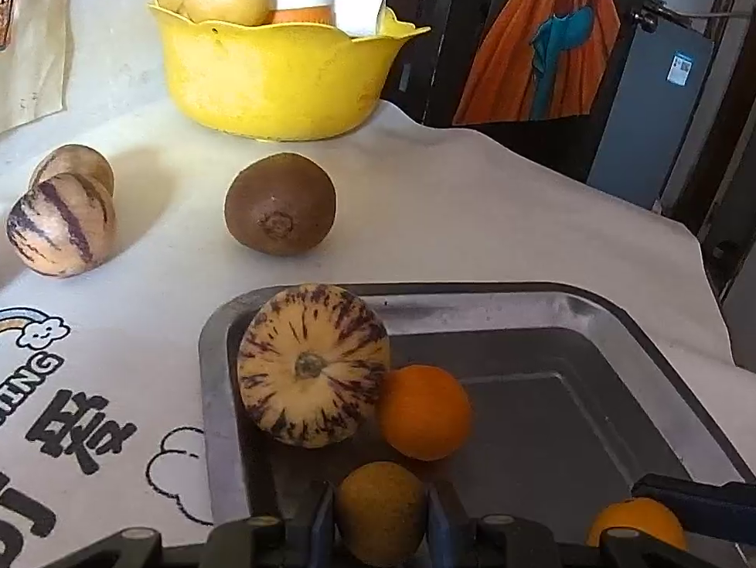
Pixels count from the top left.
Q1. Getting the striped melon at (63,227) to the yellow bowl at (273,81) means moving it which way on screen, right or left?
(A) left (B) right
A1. (B)

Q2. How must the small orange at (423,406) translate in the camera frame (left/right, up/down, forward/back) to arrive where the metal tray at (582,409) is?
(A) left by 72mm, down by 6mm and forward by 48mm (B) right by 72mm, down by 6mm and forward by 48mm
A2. (B)

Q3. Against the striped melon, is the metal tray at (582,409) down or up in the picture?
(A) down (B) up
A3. (A)

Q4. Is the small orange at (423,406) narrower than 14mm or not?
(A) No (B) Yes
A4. (A)

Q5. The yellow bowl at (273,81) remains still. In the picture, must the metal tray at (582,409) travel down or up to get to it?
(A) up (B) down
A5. (A)

